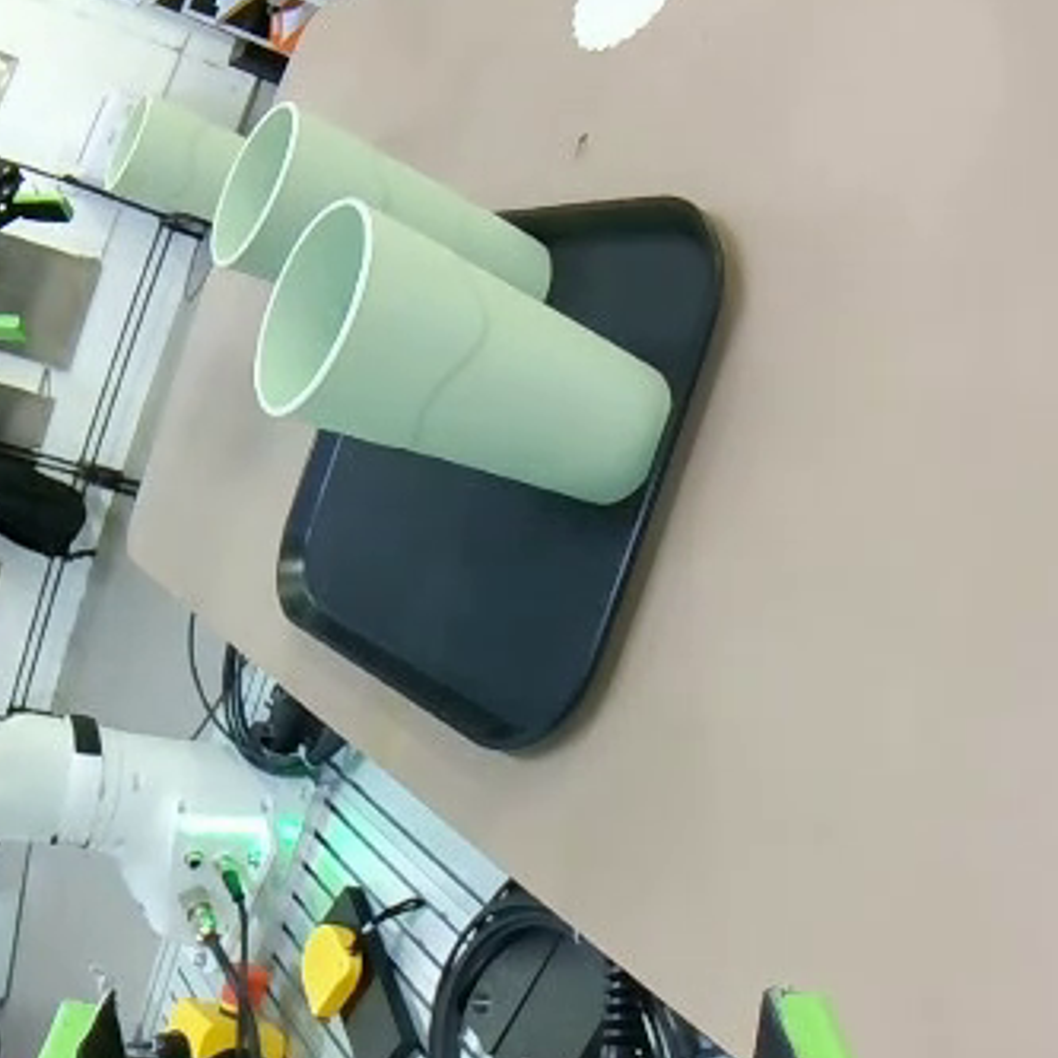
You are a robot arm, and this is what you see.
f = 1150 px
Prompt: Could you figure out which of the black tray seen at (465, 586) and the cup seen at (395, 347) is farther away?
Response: the black tray

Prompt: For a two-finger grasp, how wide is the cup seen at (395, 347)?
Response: ~7.4 centimeters

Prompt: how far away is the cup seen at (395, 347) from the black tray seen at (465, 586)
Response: ~20.3 centimeters

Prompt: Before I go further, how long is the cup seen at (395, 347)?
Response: ~17.0 centimeters

